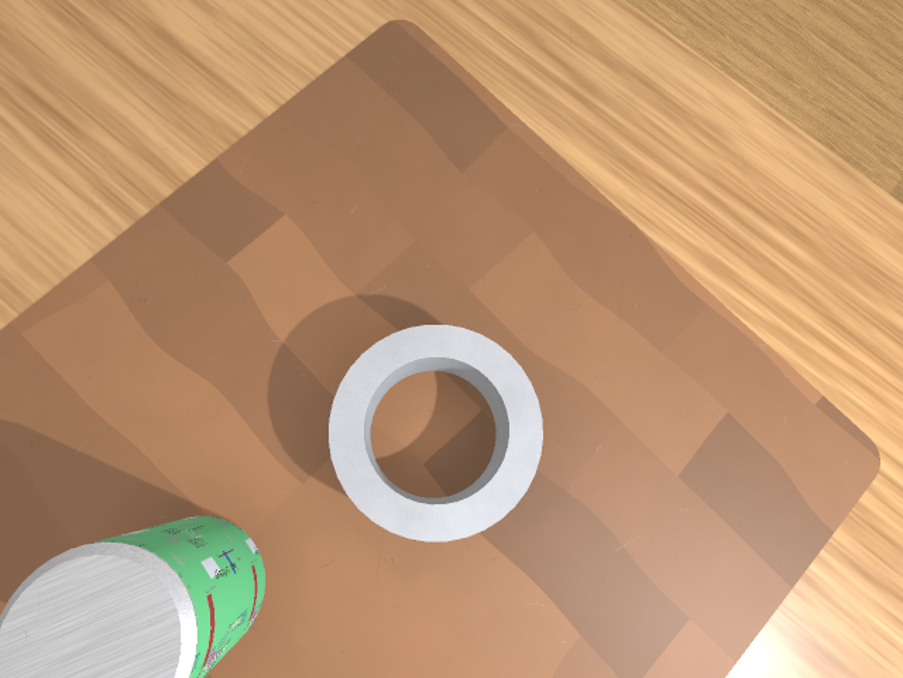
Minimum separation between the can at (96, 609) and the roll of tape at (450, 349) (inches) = 2.4 in
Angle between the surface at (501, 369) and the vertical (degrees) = 90°
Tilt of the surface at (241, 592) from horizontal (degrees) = 90°
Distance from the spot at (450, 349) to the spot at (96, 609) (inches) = 7.3 in
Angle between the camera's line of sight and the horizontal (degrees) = 77°
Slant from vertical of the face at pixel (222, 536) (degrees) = 0°
